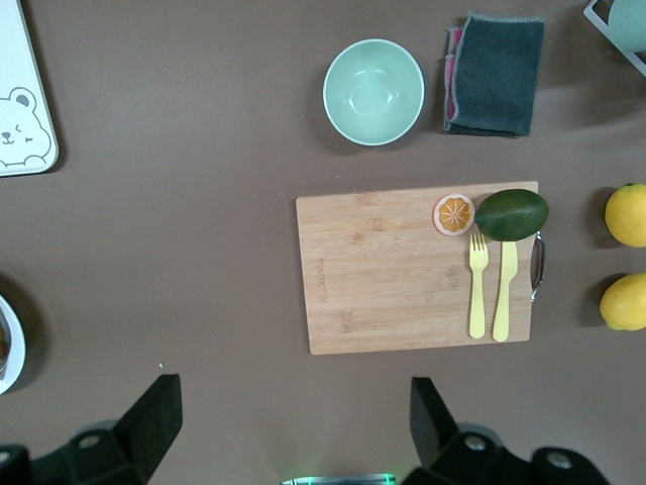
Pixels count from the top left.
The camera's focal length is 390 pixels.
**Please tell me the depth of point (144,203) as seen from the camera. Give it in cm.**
approx. 55.4 cm

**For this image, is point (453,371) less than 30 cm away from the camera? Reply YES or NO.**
NO

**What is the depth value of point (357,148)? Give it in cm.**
approx. 53.1 cm

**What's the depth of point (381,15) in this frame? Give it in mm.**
approx. 492 mm

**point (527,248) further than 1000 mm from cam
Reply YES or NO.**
NO

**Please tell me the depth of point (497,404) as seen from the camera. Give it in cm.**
approx. 61.8 cm

